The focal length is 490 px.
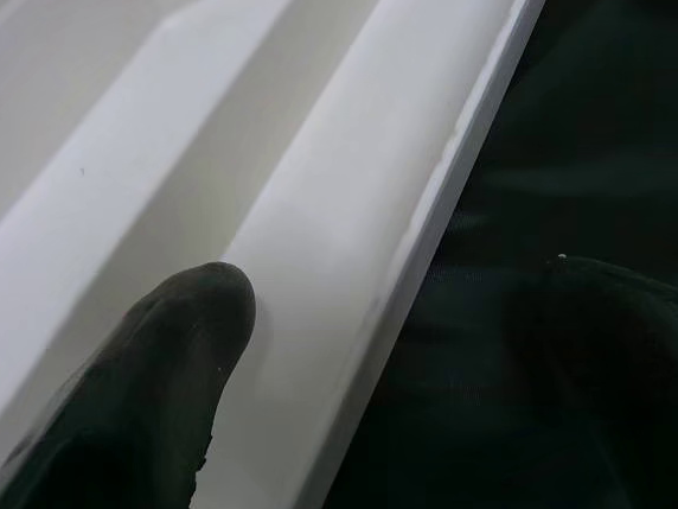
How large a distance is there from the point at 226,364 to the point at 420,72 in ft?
0.384

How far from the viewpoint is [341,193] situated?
144mm

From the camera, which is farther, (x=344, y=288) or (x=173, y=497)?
(x=344, y=288)

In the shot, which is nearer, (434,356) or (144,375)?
(144,375)

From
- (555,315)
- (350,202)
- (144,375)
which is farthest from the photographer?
(350,202)

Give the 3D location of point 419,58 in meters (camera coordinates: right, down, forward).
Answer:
(0.028, -0.067, 0.163)

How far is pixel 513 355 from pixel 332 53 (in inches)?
5.02

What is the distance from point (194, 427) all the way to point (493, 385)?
60 mm

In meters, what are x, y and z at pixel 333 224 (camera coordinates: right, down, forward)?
(-0.001, -0.008, 0.138)

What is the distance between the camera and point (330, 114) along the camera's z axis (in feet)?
0.539

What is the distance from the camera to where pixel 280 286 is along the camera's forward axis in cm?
13.0

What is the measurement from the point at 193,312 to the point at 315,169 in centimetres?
8.6

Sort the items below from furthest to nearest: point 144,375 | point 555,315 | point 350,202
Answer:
point 350,202, point 555,315, point 144,375

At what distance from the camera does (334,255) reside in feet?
0.424

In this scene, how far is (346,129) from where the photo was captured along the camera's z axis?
0.158m

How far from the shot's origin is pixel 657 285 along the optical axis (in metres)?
0.074

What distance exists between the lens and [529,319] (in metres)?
0.105

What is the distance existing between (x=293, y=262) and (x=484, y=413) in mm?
64

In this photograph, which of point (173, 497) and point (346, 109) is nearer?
point (173, 497)

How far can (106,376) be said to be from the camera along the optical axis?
0.203ft

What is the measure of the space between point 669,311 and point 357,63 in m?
0.137

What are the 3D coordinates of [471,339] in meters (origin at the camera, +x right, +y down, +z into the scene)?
(0.030, 0.019, 0.106)

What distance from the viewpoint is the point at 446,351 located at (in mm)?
106
